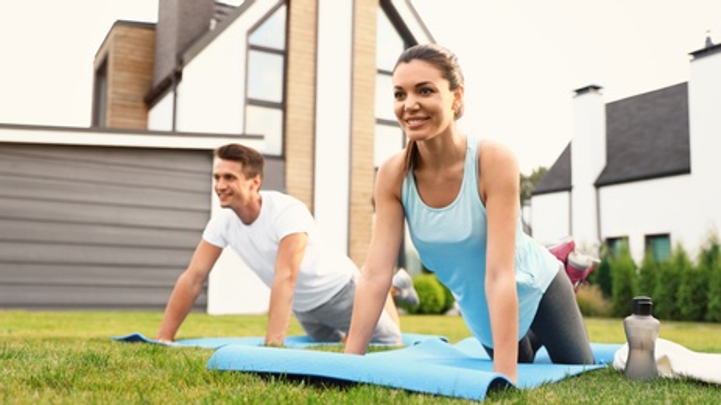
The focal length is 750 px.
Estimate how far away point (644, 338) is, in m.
3.473
